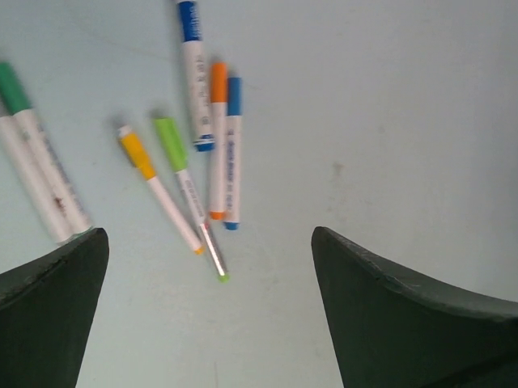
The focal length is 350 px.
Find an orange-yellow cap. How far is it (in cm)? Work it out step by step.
Pixel: (218, 70)
Endpoints: (218, 62), (218, 102)
Span in the image = 102 - 62 = 40 px
Real span ≈ 3.0 cm
Depth = focal length × real span / span in the image = 350 × 3.0 / 40 = 26.2 cm
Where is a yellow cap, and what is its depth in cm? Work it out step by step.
Pixel: (130, 141)
Endpoints: (123, 128), (150, 178)
Span in the image = √((150 - 123)² + (178 - 128)²) = 57 px
Real span ≈ 3.9 cm
Depth = focal length × real span / span in the image = 350 × 3.9 / 57 = 23.9 cm
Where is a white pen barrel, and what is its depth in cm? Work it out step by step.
Pixel: (156, 186)
Endpoints: (150, 178), (199, 250)
Span in the image = √((199 - 150)² + (250 - 178)²) = 87 px
Real span ≈ 6.9 cm
Depth = focal length × real span / span in the image = 350 × 6.9 / 87 = 27.8 cm
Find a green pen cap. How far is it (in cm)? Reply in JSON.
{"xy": [4, 77], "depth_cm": 21.0}
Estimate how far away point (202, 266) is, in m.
0.287
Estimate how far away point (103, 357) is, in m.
0.259
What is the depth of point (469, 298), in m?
0.077
